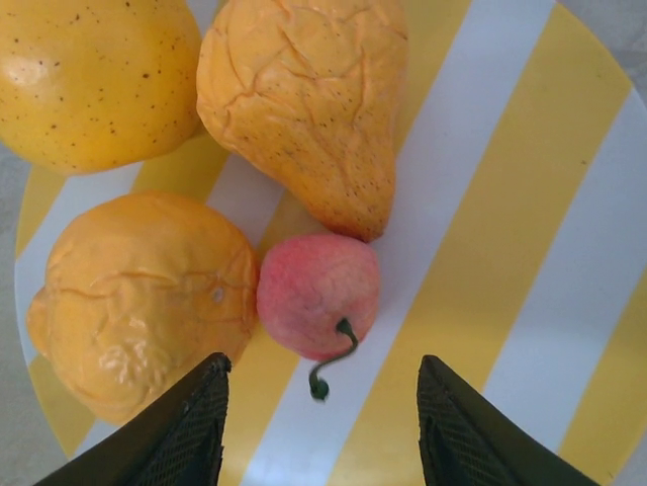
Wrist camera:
Suppose the left side of the image were blacked out. Would the crinkled orange fruit at (142,294) be hidden?
yes
Reading this image like a line of English text, which would you reach first, the pear-shaped fruit at (303,111) or the round yellow fruit at (91,71)?
the round yellow fruit
Which side of the round yellow fruit at (91,71) is the pear-shaped fruit at (303,111) not on, right or left?
left
